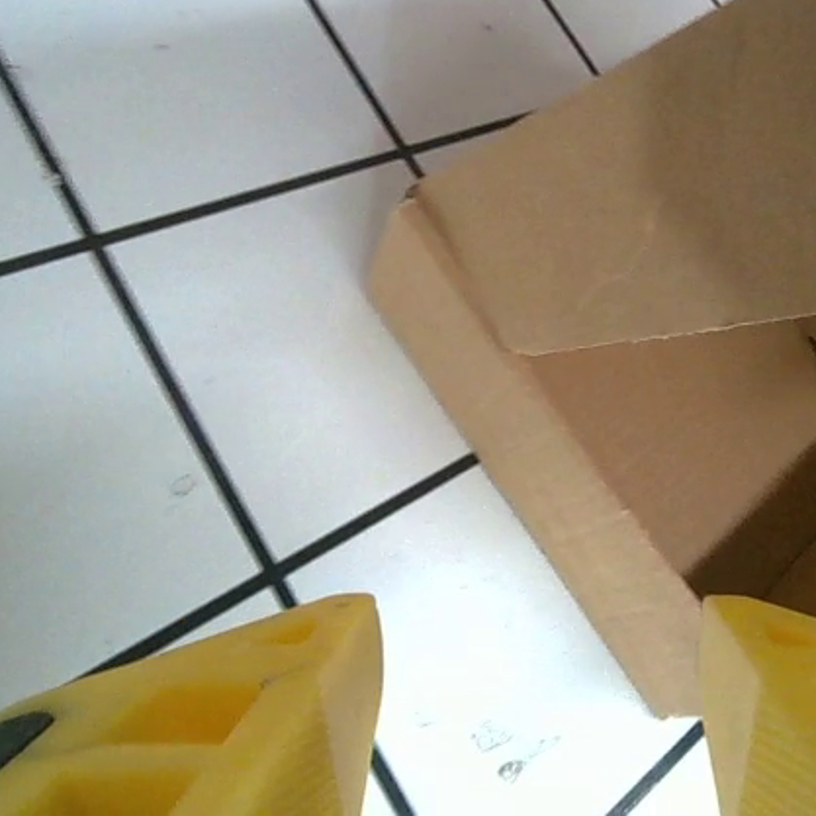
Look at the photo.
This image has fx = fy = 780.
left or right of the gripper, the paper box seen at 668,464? Right
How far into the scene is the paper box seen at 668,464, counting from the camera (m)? 0.250 m
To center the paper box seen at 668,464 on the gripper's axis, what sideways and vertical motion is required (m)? Right 0.043 m, then down 0.072 m
